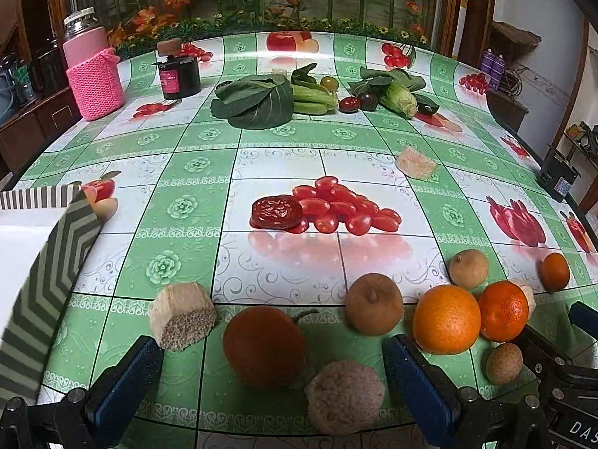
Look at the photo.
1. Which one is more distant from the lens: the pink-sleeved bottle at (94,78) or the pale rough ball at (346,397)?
My answer is the pink-sleeved bottle.
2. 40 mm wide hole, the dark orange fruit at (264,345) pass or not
Yep.
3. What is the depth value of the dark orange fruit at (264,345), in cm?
8.7 cm, roughly.
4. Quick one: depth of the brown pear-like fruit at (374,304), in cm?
The depth is 10.0 cm.
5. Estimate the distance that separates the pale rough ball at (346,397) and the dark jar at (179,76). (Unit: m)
About 0.381 m.
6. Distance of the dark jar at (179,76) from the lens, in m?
Estimated at 0.274 m.
